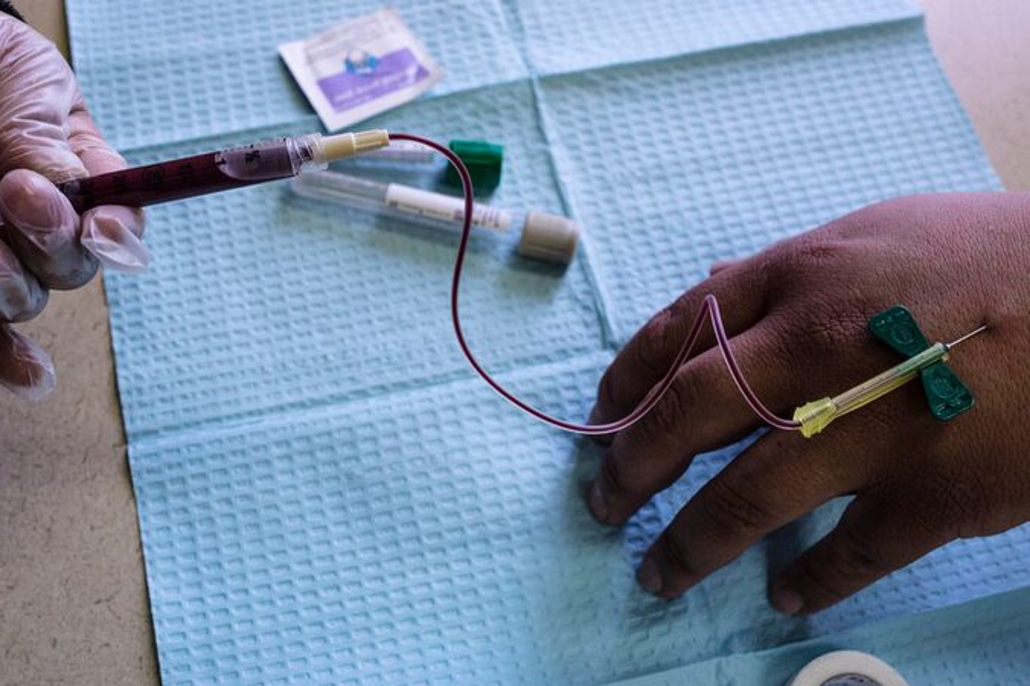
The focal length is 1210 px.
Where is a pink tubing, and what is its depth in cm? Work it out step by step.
Location: (654, 392)
Endpoints: (389, 136), (797, 429)
Apparent size = sqrt((797 - 389)^2 + (429 - 136)^2) = 502 px
Actual size ≈ 14.7 cm
Depth = focal length * actual size / apparent size = 1210 * 14.7 / 502 = 35.4 cm
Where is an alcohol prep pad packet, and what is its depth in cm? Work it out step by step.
Location: (360, 67)
Endpoints: (294, 76), (431, 58)
Apparent size = sqrt((431 - 294)^2 + (76 - 58)^2) = 138 px
Actual size ≈ 5.3 cm
Depth = focal length * actual size / apparent size = 1210 * 5.3 / 138 = 46.5 cm
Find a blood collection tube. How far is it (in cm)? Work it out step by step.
Location: (441, 211)
Endpoints: (294, 180), (575, 241)
Apparent size = sqrt((575 - 294)^2 + (241 - 180)^2) = 288 px
Actual size ≈ 10.3 cm
Depth = focal length * actual size / apparent size = 1210 * 10.3 / 288 = 43.3 cm
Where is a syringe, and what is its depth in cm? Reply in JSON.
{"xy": [139, 185], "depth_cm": 35.2}
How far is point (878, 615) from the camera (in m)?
0.382
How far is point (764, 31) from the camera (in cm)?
47.7
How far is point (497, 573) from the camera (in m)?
0.389
